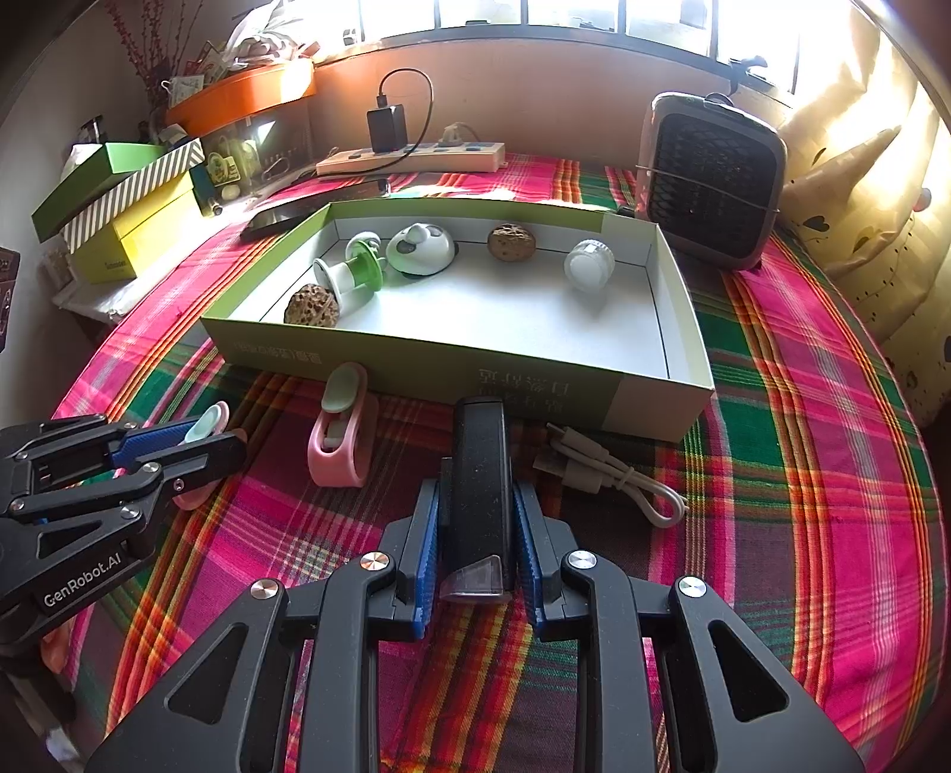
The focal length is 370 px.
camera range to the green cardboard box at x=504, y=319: 19 centimeters.
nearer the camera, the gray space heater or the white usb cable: The white usb cable.
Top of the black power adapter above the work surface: 9 centimeters.
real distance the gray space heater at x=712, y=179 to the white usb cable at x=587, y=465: 23 centimeters.
